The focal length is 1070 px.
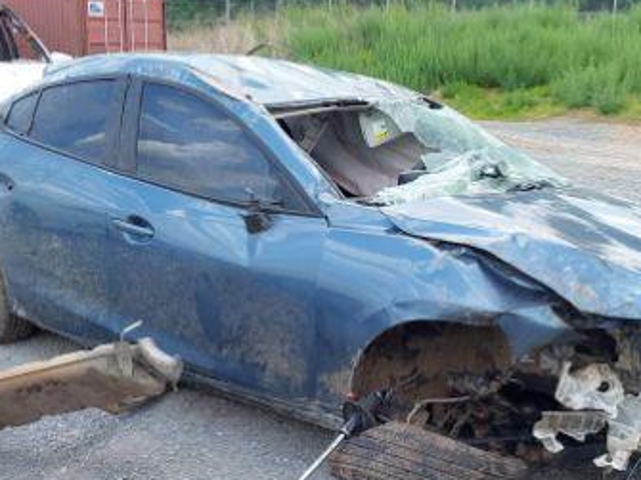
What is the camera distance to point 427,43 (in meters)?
19.6

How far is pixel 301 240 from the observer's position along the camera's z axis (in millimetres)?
4189

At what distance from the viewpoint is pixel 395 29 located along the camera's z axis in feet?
67.7

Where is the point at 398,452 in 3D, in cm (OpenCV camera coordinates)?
(28, 75, 372)

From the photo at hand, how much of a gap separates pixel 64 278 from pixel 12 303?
0.62 m

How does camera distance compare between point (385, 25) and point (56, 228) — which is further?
point (385, 25)

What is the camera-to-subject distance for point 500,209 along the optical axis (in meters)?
4.27

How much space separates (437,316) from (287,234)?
803mm

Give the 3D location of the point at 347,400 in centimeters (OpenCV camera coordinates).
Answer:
(10, 61, 404)

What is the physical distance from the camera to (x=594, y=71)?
17248mm

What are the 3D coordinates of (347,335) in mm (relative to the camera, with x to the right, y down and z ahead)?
(100, 358, 3978)

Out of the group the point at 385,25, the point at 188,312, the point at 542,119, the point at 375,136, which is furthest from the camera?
the point at 385,25

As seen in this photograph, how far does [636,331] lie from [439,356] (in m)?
0.79

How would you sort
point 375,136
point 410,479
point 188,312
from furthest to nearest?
point 375,136 → point 188,312 → point 410,479

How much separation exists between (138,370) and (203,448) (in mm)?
541

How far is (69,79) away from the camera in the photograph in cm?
546

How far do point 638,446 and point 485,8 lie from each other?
1926cm

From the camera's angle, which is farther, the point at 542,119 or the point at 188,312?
the point at 542,119

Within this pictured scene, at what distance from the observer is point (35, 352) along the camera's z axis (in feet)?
18.9

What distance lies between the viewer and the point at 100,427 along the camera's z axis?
4840mm

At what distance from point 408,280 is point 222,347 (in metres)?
0.98

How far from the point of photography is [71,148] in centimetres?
522

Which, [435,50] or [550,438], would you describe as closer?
[550,438]
